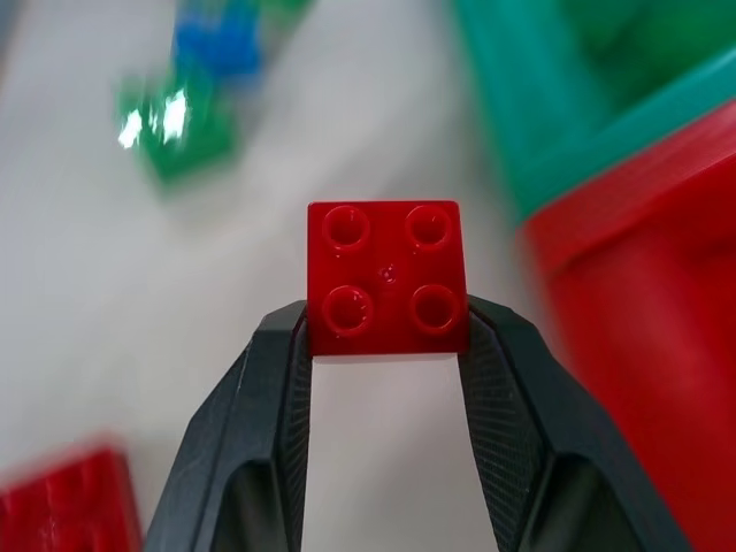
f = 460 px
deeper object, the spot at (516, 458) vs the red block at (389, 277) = red block at (389, 277)
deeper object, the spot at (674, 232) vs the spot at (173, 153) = spot at (173, 153)
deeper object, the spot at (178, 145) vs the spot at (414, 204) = spot at (178, 145)
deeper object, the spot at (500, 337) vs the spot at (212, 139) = spot at (212, 139)
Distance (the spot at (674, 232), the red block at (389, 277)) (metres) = 0.075
